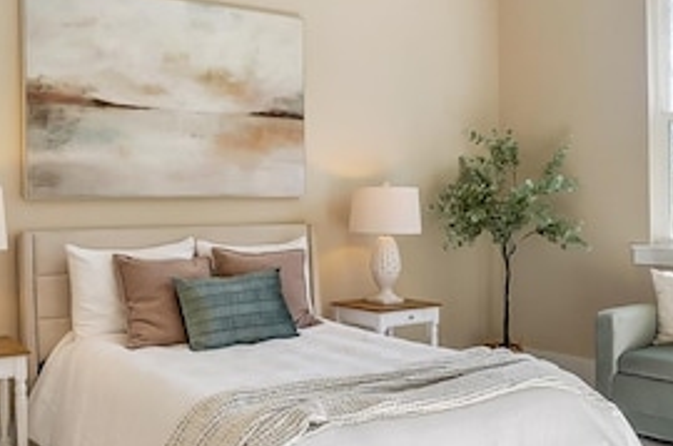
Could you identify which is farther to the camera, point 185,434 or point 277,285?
point 277,285

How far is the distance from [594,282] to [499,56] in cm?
178

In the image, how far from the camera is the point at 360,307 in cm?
444

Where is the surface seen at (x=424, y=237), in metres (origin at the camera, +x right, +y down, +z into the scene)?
(0.60, 0.11, 5.23)

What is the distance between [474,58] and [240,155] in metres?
2.04

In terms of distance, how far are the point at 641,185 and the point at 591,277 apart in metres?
0.66

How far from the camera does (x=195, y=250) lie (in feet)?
12.6

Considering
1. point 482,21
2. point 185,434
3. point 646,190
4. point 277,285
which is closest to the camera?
point 185,434

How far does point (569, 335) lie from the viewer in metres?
5.00

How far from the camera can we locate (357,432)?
2.07m

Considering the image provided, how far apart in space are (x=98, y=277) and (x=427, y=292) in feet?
7.92

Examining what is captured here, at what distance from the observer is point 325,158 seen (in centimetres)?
472

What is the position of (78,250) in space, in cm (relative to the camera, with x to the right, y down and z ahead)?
(-120, 13, 358)

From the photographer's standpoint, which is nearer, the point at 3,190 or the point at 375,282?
the point at 3,190

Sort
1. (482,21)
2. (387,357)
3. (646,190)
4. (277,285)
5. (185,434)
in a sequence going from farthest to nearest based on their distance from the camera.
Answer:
1. (482,21)
2. (646,190)
3. (277,285)
4. (387,357)
5. (185,434)

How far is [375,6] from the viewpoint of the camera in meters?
4.97

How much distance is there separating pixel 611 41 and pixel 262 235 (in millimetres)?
2485

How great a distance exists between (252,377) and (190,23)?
226 cm

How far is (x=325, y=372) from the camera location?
272 centimetres

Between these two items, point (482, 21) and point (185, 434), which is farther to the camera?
point (482, 21)

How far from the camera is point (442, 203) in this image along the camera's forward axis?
16.8 feet

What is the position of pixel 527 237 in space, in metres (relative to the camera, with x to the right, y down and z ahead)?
(1.32, 0.11, 5.29)

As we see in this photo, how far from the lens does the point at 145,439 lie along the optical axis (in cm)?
241
